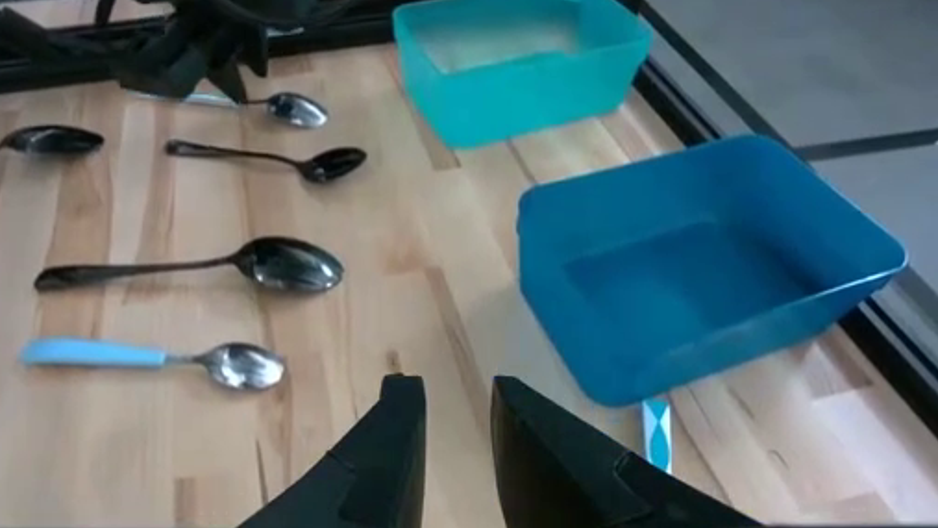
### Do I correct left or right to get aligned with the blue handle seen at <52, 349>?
Left.

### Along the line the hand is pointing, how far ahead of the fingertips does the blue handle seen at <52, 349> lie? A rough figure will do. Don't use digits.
Nine inches.

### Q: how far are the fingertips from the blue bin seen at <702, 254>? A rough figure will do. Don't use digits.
Fourteen inches.

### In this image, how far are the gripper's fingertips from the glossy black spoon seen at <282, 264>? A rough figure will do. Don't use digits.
Twelve inches.

